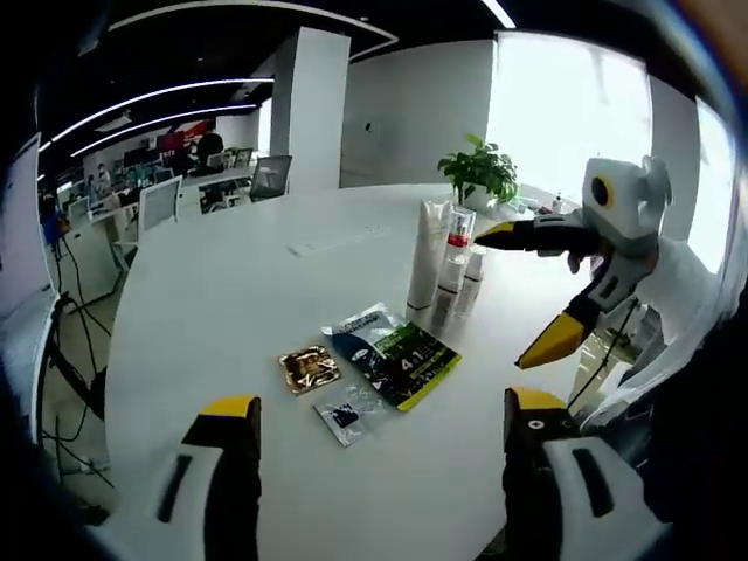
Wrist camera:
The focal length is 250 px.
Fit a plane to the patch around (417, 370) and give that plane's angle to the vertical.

89 degrees.

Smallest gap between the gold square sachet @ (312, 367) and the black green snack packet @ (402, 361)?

14 millimeters.

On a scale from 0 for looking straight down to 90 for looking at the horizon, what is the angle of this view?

58 degrees.

